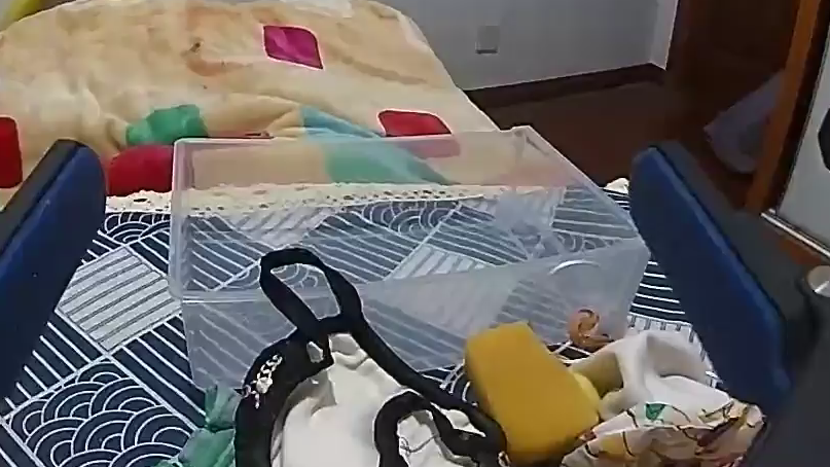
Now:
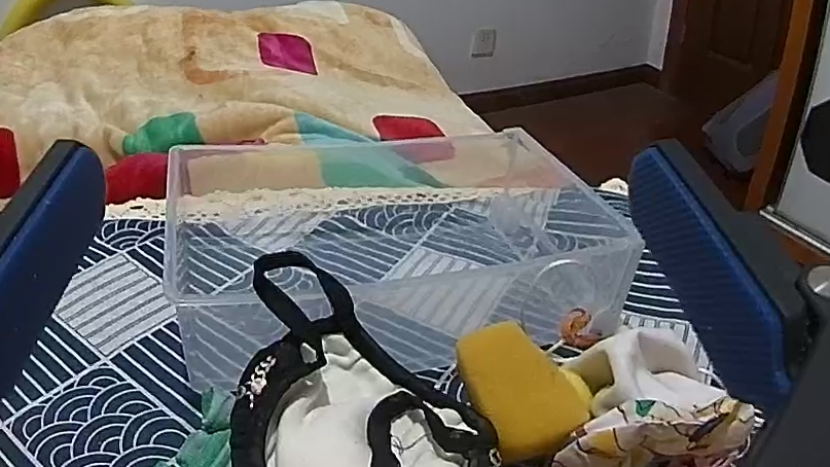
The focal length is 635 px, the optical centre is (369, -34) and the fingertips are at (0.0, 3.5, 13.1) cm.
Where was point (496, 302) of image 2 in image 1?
[503, 302]
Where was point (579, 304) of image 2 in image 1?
[587, 305]
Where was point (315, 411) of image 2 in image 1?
[321, 412]
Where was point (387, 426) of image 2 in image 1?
[393, 427]
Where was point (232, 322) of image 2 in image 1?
[237, 319]
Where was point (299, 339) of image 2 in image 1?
[306, 338]
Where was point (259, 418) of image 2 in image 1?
[265, 418]
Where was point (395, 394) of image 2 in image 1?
[402, 395]
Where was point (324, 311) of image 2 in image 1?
[331, 309]
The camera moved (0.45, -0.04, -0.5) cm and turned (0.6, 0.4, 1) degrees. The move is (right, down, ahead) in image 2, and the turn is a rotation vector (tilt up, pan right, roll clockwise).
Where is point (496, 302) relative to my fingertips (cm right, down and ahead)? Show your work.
Match in image 1: (503, 302)
Lens distortion: too large to triangulate
Depth by eye ≈ 28.9 cm
Right of the camera ≈ 6.5 cm
Down from the camera ≈ 17.3 cm
From the fingertips = (right, down, depth) − fingertips = (6.5, 17.3, 28.9) − (0.0, 3.5, 13.1) = (6.5, 13.8, 15.8) cm
Between the fingers? no
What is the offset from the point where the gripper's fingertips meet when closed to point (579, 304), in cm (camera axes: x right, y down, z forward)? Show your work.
Match in image 1: (587, 305)
Lens distortion: too large to triangulate
Depth by eye ≈ 30.9 cm
Right of the camera ≈ 11.9 cm
Down from the camera ≈ 19.2 cm
From the fingertips = (right, down, depth) − fingertips = (11.9, 19.2, 30.9) − (0.0, 3.5, 13.1) = (11.9, 15.7, 17.8) cm
Between the fingers? no
